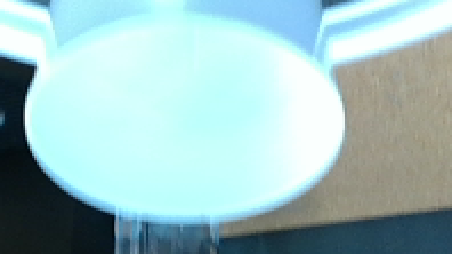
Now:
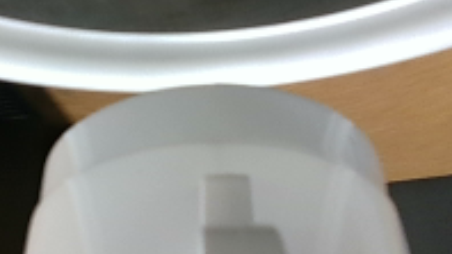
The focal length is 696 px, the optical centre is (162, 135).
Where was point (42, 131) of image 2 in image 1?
hidden
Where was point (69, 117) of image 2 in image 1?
hidden
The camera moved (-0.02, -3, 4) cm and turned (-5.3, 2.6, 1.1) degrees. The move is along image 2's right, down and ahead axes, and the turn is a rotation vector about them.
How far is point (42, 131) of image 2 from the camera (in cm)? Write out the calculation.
In image 1: hidden, so can't triangulate
Depth ≈ 52.6 cm
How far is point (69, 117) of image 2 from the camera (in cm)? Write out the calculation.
In image 1: hidden, so can't triangulate
Depth ≈ 58.6 cm
